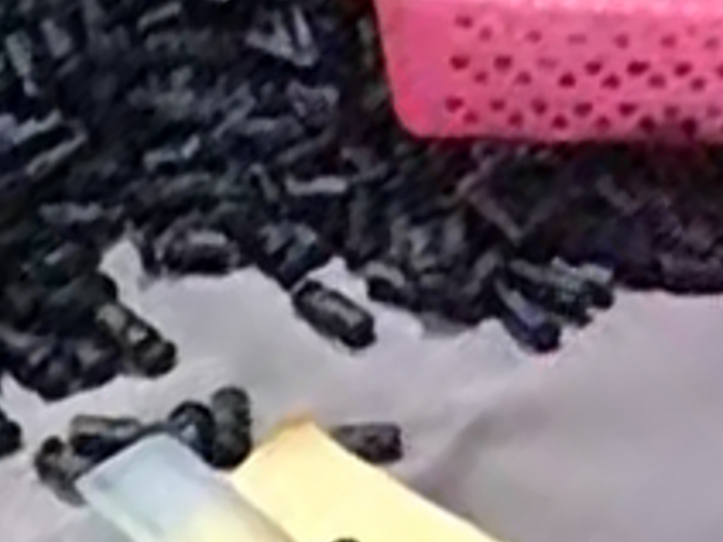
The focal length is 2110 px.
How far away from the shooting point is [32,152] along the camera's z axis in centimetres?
67.5

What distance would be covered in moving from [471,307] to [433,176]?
5.0cm

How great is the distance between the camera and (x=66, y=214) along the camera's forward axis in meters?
0.67

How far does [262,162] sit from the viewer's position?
678 mm

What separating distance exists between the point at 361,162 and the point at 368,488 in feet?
0.45

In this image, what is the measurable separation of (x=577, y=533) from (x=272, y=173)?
0.17 metres

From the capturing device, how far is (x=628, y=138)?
0.71 metres

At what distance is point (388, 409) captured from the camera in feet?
2.01

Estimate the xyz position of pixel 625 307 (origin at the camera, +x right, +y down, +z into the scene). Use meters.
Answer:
(0.085, 0.012, 0.681)

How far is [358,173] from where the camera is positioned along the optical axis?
680 millimetres

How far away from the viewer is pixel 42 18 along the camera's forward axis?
0.70 meters

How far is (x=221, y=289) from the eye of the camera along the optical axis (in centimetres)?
65.5

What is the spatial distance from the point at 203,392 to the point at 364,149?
0.343ft

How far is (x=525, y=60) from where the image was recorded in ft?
2.20

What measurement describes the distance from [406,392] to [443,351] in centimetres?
2.5

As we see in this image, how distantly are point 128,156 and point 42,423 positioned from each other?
0.10 meters

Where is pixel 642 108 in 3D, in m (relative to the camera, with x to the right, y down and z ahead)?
(0.094, -0.054, 0.699)

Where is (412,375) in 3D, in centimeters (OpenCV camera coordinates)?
(1.5, 3.1, 62.6)
